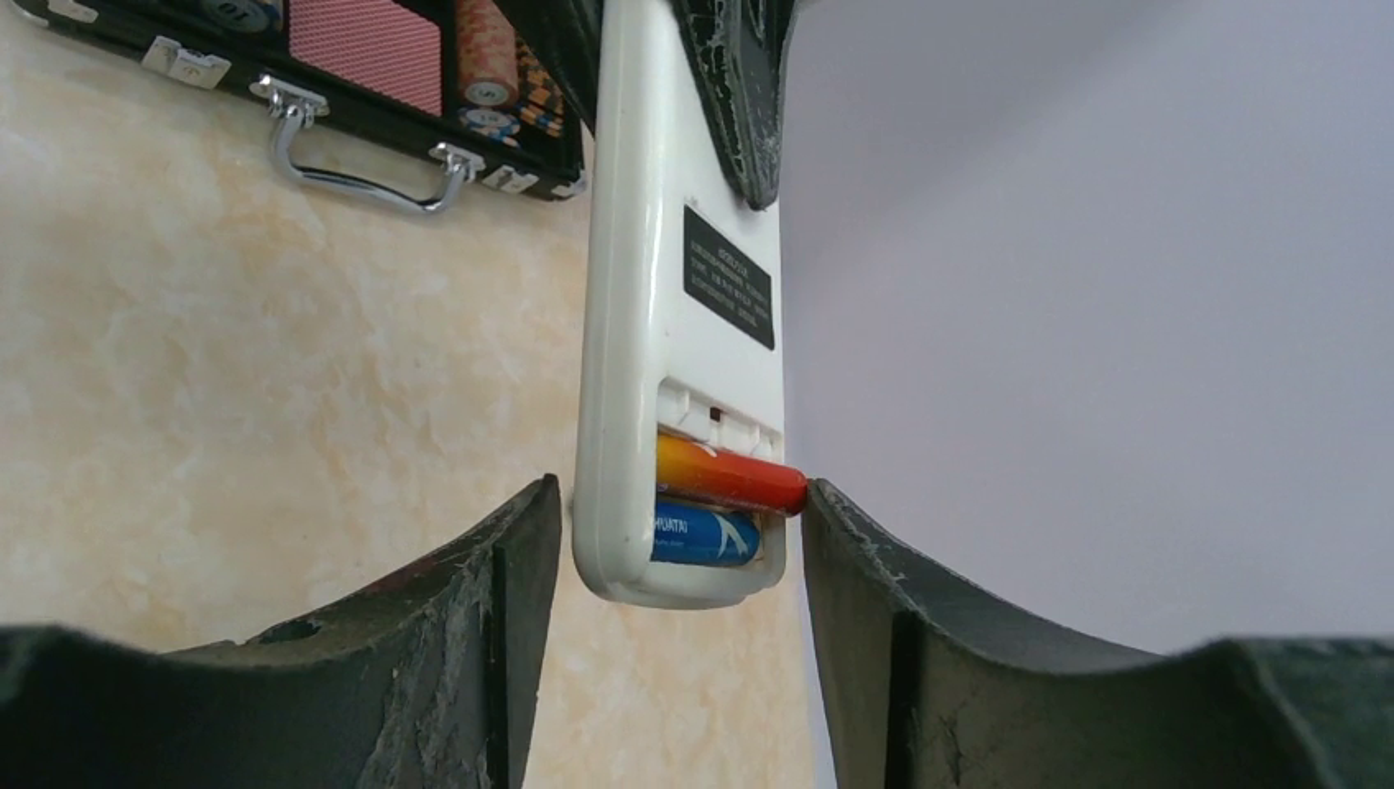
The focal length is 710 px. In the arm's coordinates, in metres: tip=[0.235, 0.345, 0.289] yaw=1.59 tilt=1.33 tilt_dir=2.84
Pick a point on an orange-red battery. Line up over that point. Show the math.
Orange-red battery: pixel (709, 475)
Spot straight below the gripper: (678, 497)
Gap right in the picture ≈ -0.017 m (as if seen from straight overhead; perspective puts the point's pixel right of the landing spot)
Gap up in the picture ≈ -0.001 m
Picture right, in the arm's axes = (cos(yaw), sin(yaw)) = (cos(1.59), sin(1.59)) = (-0.019, 1.000)
Picture up, in the arm's axes = (-sin(yaw), cos(yaw)) = (-1.000, -0.019)
Move = gap right × picture right + gap up × picture up = -0.017 × (-0.019, 1.000) + (-0.001) × (-1.000, -0.019) = (0.001, -0.017) m
Goal = tip + move = (0.235, 0.345) + (0.001, -0.017) = (0.236, 0.328) m
Length of the move = √(0.001² + (-0.017)²) = 0.017 m
Already lined up (within 0.02 m)? 0.017 < 0.02, so yes
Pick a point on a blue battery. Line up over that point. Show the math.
Blue battery: pixel (709, 538)
Spot straight below the gripper: (678, 497)
Gap right in the picture ≈ -0.014 m (as if seen from straight overhead; perspective puts the point's pixel right of the landing spot)
Gap up in the picture ≈ -0.012 m
Picture right, in the arm's axes = (cos(yaw), sin(yaw)) = (cos(1.59), sin(1.59)) = (-0.019, 1.000)
Picture up, in the arm's axes = (-sin(yaw), cos(yaw)) = (-1.000, -0.019)
Move = gap right × picture right + gap up × picture up = -0.014 × (-0.019, 1.000) + (-0.012) × (-1.000, -0.019) = (0.012, -0.014) m
Goal = tip + move = (0.235, 0.345) + (0.012, -0.014) = (0.247, 0.331) m
Length of the move = √(0.012² + (-0.014)²) = 0.018 m
Already lined up (within 0.02 m)? 0.018 < 0.02, so yes
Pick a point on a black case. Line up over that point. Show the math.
Black case: pixel (161, 33)
Spot straight below the gripper: (678, 497)
Gap right in the picture ≈ -0.064 m
Gap up in the picture ≈ 0.216 m
Picture right, in the arm's axes = (cos(yaw), sin(yaw)) = (cos(1.59), sin(1.59)) = (-0.019, 1.000)
Picture up, in the arm's axes = (-sin(yaw), cos(yaw)) = (-1.000, -0.019)
Move = gap right × picture right + gap up × picture up = -0.064 × (-0.019, 1.000) + 0.216 × (-1.000, -0.019) = (-0.215, -0.068) m
Goal = tip + move = (0.235, 0.345) + (-0.215, -0.068) = (0.020, 0.277) m
Length of the move = √((-0.215)² + (-0.068)²) = 0.225 m
Already lined up (within 0.02 m)? 0.225 ≥ 0.02, so no
